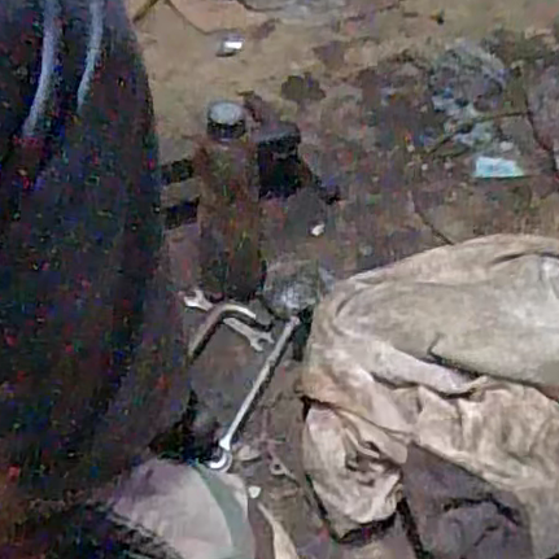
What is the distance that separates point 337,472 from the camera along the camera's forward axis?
670 mm

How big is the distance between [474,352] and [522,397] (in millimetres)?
55

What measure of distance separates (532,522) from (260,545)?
0.219m

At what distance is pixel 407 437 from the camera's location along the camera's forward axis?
25.86 inches

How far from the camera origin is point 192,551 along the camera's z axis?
0.620 m

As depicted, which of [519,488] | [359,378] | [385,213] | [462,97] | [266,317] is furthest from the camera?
[462,97]

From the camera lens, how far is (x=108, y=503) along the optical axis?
60.7 centimetres

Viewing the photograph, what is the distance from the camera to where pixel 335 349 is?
702 millimetres

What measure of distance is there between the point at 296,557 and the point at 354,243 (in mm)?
363

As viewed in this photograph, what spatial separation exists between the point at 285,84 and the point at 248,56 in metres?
0.116

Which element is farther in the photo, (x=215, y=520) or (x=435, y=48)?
(x=435, y=48)

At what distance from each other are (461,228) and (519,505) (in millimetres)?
390

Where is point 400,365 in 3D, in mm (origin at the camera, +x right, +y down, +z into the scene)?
(106, 75, 689)

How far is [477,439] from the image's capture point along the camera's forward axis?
640mm

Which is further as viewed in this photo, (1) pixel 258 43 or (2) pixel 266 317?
(1) pixel 258 43

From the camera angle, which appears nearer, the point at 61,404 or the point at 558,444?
the point at 61,404

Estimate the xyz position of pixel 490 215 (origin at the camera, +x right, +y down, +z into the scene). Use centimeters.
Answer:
(25.3, -7.6, 92.7)

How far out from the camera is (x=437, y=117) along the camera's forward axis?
1022 mm

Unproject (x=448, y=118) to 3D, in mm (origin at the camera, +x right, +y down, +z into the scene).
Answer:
(223, -212, 1023)

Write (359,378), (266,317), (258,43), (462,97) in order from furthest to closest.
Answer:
(258,43)
(462,97)
(266,317)
(359,378)

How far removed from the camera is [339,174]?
3.156 feet

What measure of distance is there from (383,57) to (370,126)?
6.07 inches

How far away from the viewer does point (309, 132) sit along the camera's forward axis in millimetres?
987
